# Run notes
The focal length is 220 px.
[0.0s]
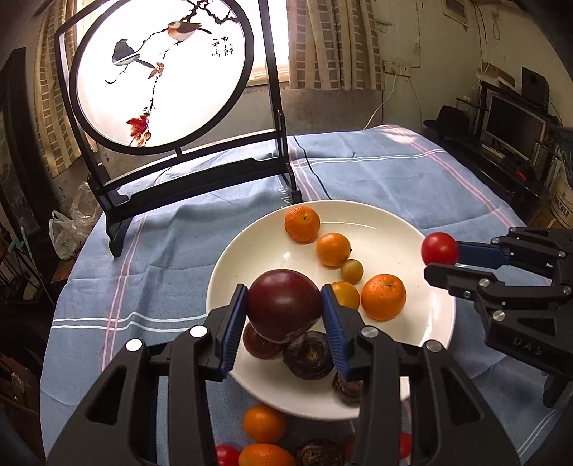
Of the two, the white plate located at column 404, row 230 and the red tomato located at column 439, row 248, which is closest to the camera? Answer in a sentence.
I'd say the red tomato.
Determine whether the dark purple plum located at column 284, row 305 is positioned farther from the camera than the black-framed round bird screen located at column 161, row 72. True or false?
false
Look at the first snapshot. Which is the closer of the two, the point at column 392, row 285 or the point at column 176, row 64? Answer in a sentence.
The closer one is the point at column 392, row 285.
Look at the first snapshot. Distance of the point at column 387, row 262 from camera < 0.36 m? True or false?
true
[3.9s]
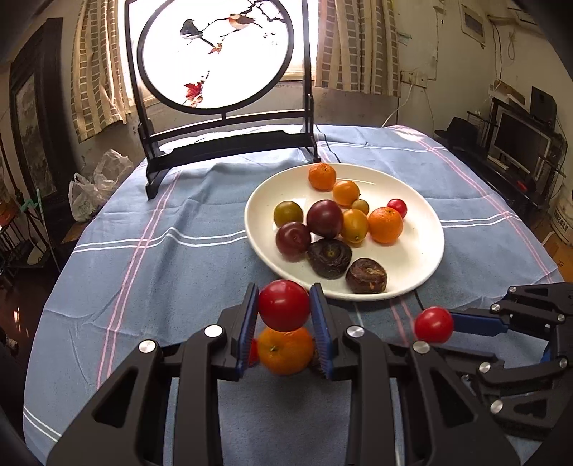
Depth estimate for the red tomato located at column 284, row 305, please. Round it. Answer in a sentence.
It's roughly 0.11 m from the lens.
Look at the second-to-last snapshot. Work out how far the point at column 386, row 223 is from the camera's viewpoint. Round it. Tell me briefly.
Close to 0.26 m.
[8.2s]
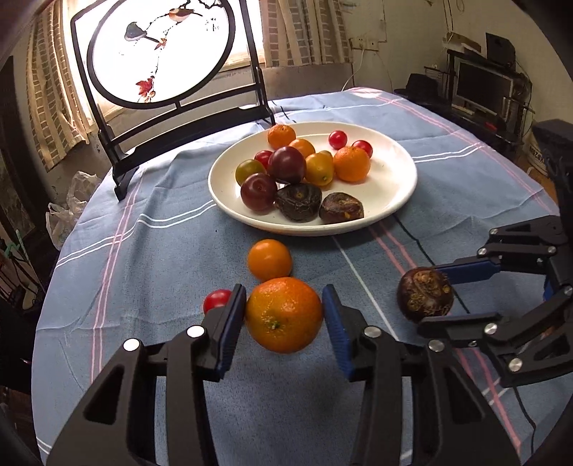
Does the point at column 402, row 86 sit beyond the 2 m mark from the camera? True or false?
false
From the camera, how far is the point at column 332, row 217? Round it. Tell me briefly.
Depth: 0.18 m.
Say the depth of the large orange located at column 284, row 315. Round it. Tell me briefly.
Roughly 0.10 m.
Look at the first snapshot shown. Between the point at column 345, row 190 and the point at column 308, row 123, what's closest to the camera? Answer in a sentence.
The closer one is the point at column 345, row 190.
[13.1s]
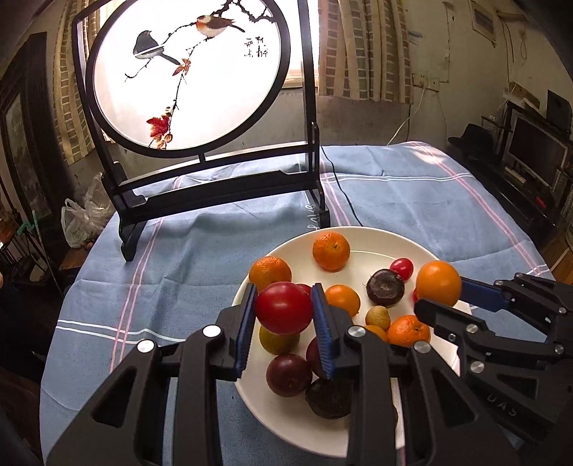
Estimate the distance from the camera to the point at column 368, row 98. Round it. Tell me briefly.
Looks like 0.69 m.
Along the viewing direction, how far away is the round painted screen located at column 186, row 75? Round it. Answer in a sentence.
That's 0.21 m.
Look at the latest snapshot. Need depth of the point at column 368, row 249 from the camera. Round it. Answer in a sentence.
It's roughly 0.26 m from the lens.
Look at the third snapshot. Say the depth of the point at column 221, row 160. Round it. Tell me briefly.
0.28 m or so.
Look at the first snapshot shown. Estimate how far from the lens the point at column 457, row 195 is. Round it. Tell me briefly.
0.32 m, roughly.
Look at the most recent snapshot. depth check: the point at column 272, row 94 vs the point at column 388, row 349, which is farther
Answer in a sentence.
The point at column 272, row 94 is more distant.
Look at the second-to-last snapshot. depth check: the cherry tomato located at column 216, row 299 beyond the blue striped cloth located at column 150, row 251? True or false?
false
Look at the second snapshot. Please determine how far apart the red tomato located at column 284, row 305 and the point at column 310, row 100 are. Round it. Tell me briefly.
Roughly 0.39 m.
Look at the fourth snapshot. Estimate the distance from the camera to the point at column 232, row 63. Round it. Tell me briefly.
Somewhere near 0.22 m.
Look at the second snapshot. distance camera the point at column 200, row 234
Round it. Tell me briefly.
Roughly 0.29 m.
